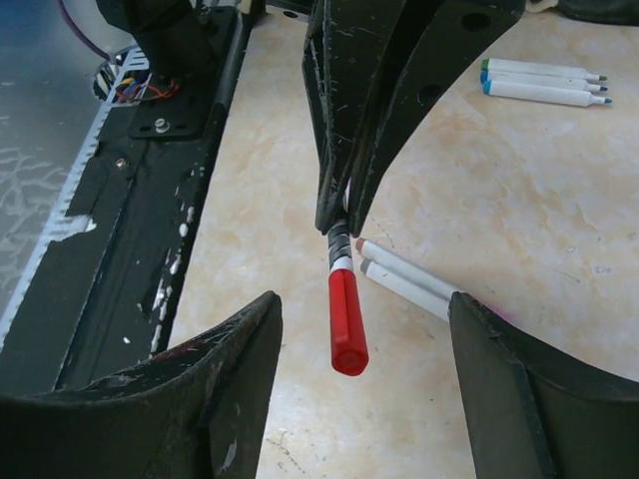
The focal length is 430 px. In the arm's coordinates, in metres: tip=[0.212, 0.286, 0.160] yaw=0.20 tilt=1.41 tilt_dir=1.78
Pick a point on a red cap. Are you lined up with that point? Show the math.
Red cap: pixel (349, 349)
Where the gripper would land, going straight down: (387, 394)
Gap right in the image ≈ -0.006 m
Gap up in the image ≈ -0.018 m (measured in the arm's xy plane; from this camera angle, the point appears above the landing spot)
Image right, in the arm's axes = (cos(yaw), sin(yaw)) = (cos(0.20), sin(0.20)) = (0.980, 0.199)
Image up, in the arm's axes = (-sin(yaw), cos(yaw)) = (-0.199, 0.980)
Move = gap right × image right + gap up × image up = -0.006 × (0.980, 0.199) + (-0.018) × (-0.199, 0.980) = (-0.002, -0.019) m
Goal = tip + move = (0.212, 0.286) + (-0.002, -0.019) = (0.210, 0.267) m
Distance to move = √((-0.002)² + (-0.019)²) = 0.019 m
Lined up (within 0.02 m)? 0.019 < 0.02, so yes
